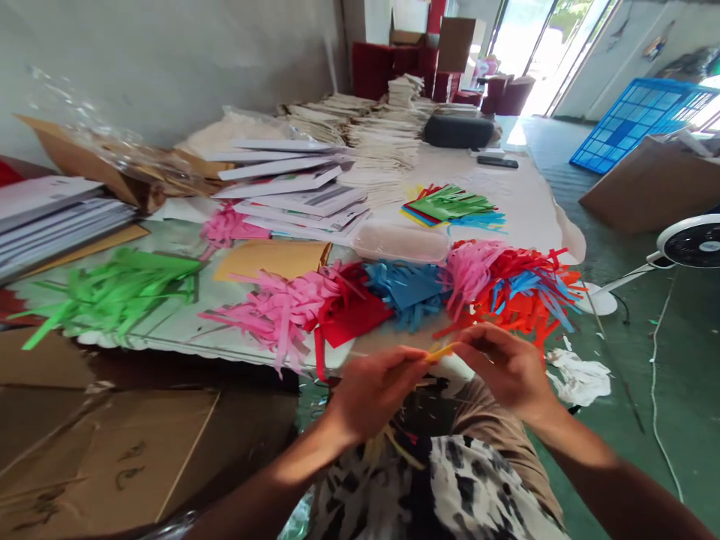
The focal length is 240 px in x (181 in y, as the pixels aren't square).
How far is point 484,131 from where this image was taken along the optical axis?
922mm

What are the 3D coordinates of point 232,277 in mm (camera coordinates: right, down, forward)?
(-219, 19, 473)

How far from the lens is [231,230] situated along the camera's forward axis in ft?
1.941

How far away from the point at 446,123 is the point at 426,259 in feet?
3.125

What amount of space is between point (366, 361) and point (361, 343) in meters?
0.152

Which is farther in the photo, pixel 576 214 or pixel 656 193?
pixel 576 214

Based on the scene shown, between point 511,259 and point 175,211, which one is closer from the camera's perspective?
point 511,259

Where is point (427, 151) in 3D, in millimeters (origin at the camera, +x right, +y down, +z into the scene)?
(283, -646, 940)

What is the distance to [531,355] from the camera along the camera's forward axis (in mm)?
200

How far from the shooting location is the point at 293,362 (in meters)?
0.365

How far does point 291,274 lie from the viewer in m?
0.469

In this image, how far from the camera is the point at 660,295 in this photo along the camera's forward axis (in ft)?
4.144

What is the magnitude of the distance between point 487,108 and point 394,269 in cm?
203.9

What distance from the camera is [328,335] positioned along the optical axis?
39.4 cm

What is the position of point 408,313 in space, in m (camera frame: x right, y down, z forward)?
(0.086, 0.100, 0.397)

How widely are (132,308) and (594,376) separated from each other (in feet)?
2.397

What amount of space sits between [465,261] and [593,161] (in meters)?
3.765

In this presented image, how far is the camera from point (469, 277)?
15.81 inches

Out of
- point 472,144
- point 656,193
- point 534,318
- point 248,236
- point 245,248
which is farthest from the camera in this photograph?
point 656,193

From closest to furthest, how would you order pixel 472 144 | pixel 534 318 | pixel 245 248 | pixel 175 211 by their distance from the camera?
pixel 534 318 < pixel 245 248 < pixel 175 211 < pixel 472 144

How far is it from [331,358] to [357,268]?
21.3 cm

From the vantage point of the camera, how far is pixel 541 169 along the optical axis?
8.150 ft

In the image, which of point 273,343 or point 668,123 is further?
point 668,123
